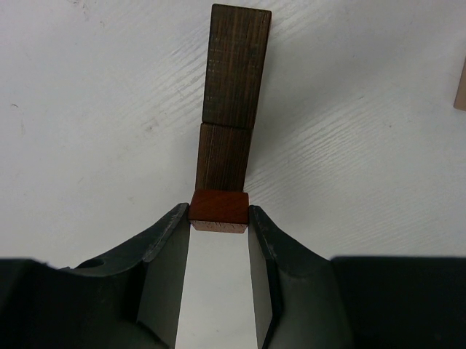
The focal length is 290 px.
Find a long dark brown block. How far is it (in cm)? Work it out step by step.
Position in the image: (238, 38)
Endpoints: (207, 63), (262, 70)
Span in the image = sqrt((262 - 207)^2 + (70 - 63)^2) = 55 px
Physical span: about 2.9 cm
Distance = focal length * physical span / span in the image = 290 * 2.9 / 55 = 15.3 cm
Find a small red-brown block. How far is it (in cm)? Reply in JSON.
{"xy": [220, 211], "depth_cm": 14.5}
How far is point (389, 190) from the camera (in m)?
0.19
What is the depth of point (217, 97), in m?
0.15
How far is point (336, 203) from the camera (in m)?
0.20
